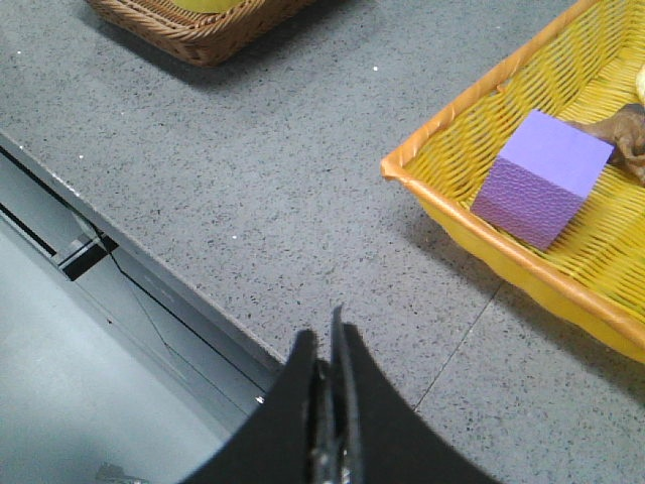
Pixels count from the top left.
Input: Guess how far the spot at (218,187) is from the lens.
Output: 409 millimeters.
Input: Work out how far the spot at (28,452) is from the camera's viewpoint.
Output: 1084 millimeters.
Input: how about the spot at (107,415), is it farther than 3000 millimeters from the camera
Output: No.
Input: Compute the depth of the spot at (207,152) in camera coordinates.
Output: 433 millimeters.
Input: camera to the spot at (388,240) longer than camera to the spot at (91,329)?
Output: No.
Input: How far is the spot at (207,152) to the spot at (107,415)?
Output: 933 millimeters.
